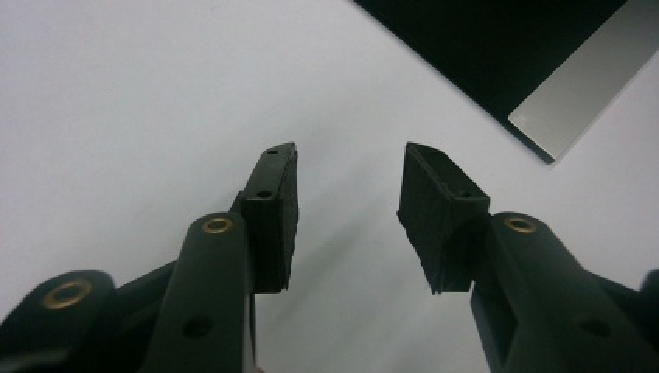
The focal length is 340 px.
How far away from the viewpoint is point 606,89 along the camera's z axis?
174mm

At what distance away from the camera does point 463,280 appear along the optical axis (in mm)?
83

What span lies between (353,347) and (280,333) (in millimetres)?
28

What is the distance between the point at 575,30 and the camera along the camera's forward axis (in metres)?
0.18

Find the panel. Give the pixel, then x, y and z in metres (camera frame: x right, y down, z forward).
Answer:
(577, 86), at (0.128, -0.052, 0.173)

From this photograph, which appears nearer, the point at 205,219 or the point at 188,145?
the point at 205,219

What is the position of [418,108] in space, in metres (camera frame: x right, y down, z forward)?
(0.044, -0.039, 0.166)

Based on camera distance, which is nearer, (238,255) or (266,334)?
(238,255)

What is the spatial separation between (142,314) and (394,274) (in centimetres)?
9.8

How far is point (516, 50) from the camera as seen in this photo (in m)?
0.18

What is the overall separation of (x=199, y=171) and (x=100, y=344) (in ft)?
0.34

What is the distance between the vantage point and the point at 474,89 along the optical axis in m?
0.17

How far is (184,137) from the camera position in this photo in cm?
15.6

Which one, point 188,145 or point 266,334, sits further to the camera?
point 188,145

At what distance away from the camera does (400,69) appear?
0.17 meters

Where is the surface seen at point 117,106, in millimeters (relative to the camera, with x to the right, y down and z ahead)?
(-101, -38, 160)

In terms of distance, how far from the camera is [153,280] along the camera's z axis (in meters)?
0.07

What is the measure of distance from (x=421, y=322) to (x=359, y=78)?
0.382 ft
